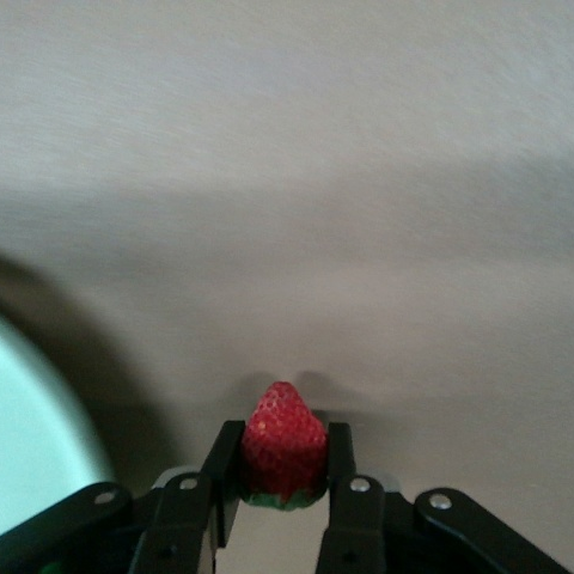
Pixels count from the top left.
**For my lab report, what is the width of the small red strawberry? No need to be exact.**
around 3 cm

**Guess the length of the small red strawberry. No need to be exact.**
around 4 cm

**The pale mint-green plate or the small red strawberry, which one's closer?**
the small red strawberry

